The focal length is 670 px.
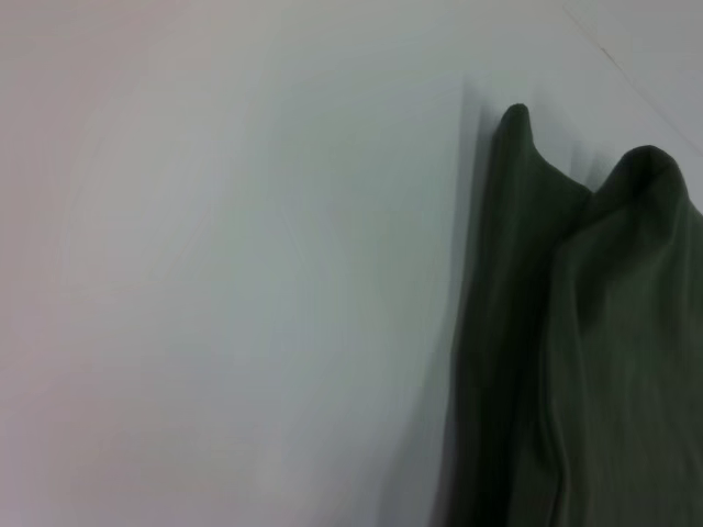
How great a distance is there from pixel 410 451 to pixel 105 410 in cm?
9.4

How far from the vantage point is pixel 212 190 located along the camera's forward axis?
0.18 m

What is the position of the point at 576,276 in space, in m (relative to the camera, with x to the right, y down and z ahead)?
(0.092, 0.003, 0.267)

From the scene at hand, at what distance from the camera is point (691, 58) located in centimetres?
42.1

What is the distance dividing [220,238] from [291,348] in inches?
1.42

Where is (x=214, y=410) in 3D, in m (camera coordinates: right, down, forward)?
(-0.032, 0.036, 0.167)

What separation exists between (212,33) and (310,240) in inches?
2.60

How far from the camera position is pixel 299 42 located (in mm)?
215

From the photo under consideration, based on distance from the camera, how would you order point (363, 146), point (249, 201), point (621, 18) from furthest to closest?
point (621, 18) → point (363, 146) → point (249, 201)

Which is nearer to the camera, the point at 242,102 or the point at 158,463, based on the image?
the point at 158,463

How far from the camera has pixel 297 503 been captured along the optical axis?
0.17 meters

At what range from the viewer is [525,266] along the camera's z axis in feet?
0.85

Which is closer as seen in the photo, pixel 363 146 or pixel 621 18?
pixel 363 146

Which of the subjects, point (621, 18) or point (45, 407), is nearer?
point (45, 407)

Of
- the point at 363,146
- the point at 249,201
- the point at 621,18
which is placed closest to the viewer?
the point at 249,201

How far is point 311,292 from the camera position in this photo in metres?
0.20

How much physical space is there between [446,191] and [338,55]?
62 millimetres

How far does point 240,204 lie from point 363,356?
0.06 metres

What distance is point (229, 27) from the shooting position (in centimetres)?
19.9

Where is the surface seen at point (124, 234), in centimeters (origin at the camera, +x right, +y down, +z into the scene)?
(-5.3, -0.8, 16.3)

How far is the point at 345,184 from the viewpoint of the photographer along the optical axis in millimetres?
213

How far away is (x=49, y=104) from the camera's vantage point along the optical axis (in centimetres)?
15.9

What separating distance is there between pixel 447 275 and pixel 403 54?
0.08 meters
